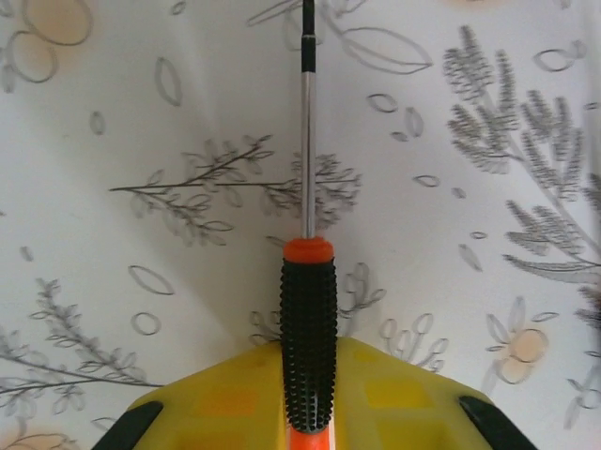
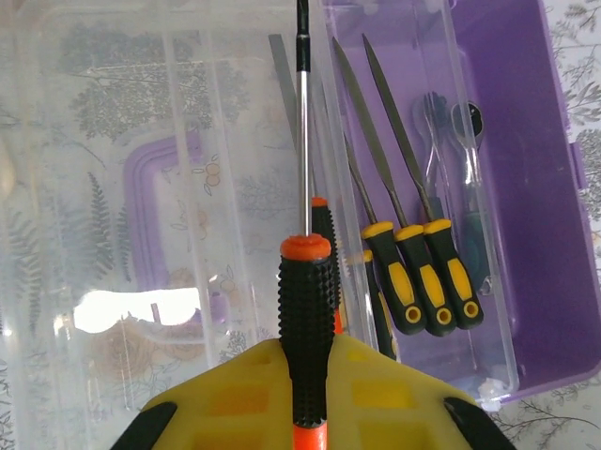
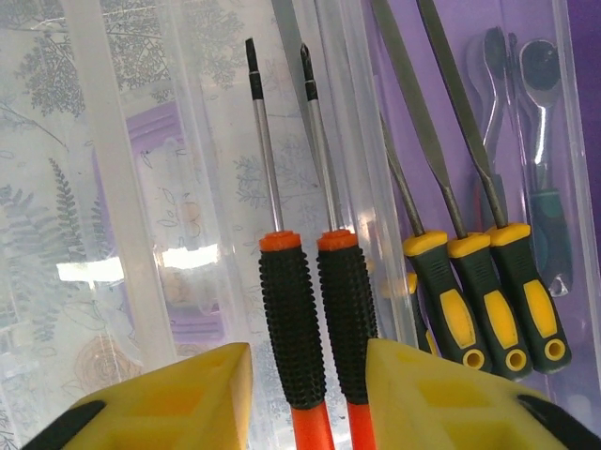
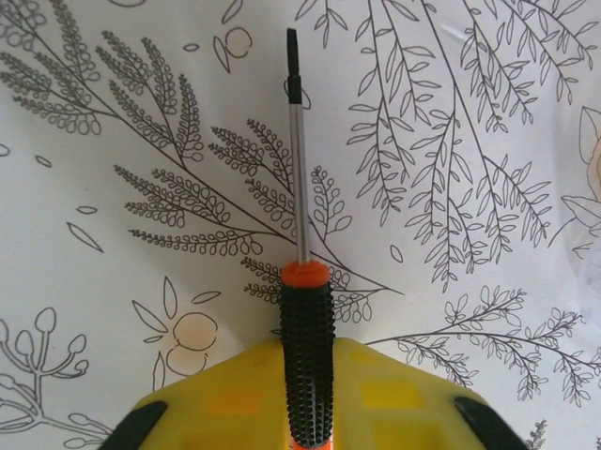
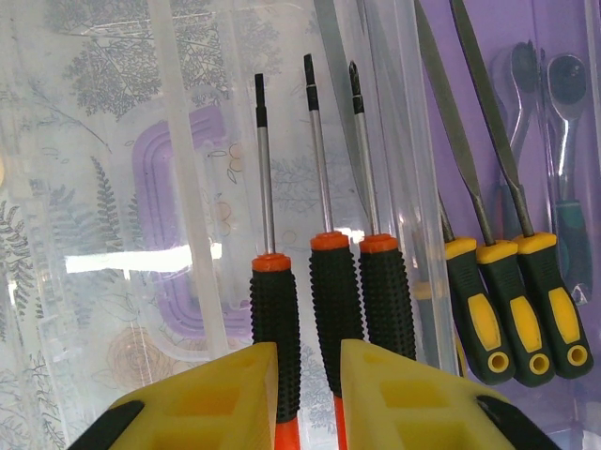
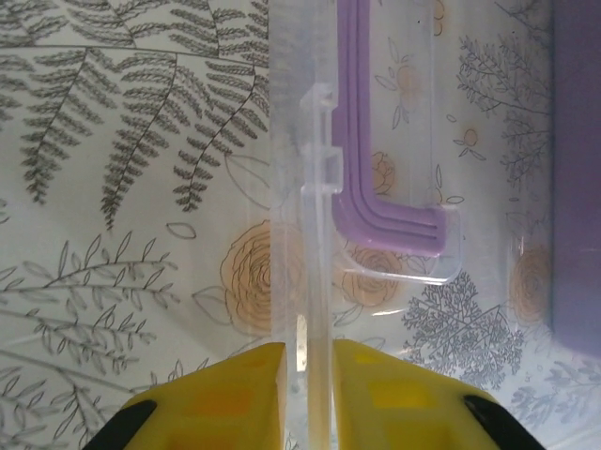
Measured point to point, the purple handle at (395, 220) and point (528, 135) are 106 mm apart.
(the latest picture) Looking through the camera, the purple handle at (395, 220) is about 138 mm away.
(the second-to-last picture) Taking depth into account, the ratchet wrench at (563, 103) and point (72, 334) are 319 mm apart.
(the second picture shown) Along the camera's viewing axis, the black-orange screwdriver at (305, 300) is 85 mm out.
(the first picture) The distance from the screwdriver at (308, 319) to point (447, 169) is 49 mm.
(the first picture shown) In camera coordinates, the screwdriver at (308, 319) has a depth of 82 mm.
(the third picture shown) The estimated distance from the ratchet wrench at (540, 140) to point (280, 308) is 205 mm.
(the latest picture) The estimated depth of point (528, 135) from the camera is 188 mm.
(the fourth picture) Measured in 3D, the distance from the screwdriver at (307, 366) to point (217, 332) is 24 mm.
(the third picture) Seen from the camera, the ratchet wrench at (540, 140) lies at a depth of 216 mm.
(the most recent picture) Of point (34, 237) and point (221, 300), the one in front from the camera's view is point (34, 237).
